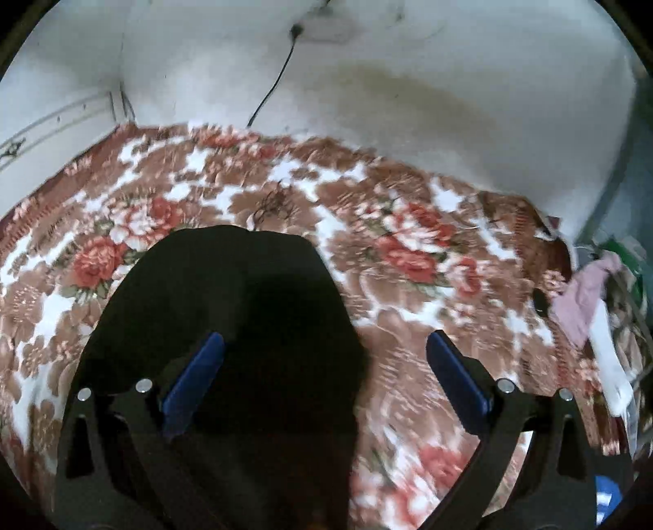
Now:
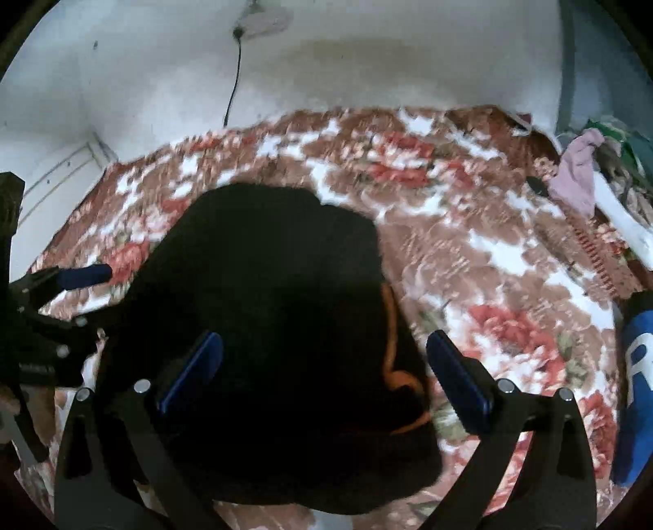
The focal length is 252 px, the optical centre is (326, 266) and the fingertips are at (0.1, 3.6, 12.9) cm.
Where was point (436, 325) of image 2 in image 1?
[383, 465]
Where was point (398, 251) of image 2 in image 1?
[375, 370]
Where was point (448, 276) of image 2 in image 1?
[415, 410]
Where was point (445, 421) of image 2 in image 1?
out of view
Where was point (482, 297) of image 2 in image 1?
[439, 438]
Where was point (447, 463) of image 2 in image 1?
out of view
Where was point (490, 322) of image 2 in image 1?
[436, 465]
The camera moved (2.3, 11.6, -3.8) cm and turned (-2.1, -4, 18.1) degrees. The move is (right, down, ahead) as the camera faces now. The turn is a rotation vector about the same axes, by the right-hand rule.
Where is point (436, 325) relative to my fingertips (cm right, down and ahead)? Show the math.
Same point in image 1: (383, 465)
Lens distortion: too large to triangulate
Depth ~ 25.5 cm
Right of the camera ~ 12.2 cm
Down from the camera ~ 6.5 cm
Offset = (right, down, depth) - fingertips = (12.2, 6.5, 25.5) - (0.1, 3.6, 12.9) = (12.1, 2.9, 12.6) cm
Would the fingertips close on that exact spot? no
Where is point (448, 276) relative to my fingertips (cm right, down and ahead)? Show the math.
Same point in image 1: (415, 410)
Lens distortion: too large to triangulate
Depth ~ 30.7 cm
Right of the camera ~ 16.3 cm
Down from the camera ~ 1.3 cm
Offset = (right, down, depth) - fingertips = (16.3, 1.3, 30.7) - (0.1, 3.6, 12.9) = (16.2, -2.3, 17.8) cm
Would the fingertips close on that exact spot? no
